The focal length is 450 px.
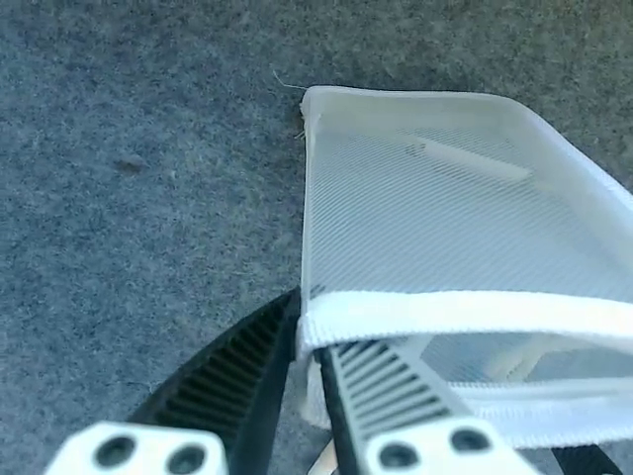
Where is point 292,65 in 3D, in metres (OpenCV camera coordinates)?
(-0.016, -0.113, 0.292)

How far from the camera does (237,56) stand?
11.53 inches

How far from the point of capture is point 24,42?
29.3 centimetres

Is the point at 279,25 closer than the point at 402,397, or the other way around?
the point at 402,397

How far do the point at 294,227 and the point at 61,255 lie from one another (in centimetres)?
14.7

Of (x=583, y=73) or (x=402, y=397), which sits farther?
(x=583, y=73)

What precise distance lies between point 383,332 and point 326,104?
0.203 metres

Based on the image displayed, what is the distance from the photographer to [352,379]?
3.76 inches

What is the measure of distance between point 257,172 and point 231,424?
0.712ft

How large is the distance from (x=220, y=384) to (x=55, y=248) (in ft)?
0.774

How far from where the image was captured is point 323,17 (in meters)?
0.295

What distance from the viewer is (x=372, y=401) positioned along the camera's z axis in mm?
88

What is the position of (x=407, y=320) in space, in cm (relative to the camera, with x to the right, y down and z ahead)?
(2.2, 1.9, 10.6)

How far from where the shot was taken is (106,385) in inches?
10.81

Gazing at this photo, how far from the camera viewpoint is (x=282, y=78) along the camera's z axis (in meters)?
0.291

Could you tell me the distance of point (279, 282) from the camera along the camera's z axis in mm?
279

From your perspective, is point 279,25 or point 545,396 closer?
point 545,396
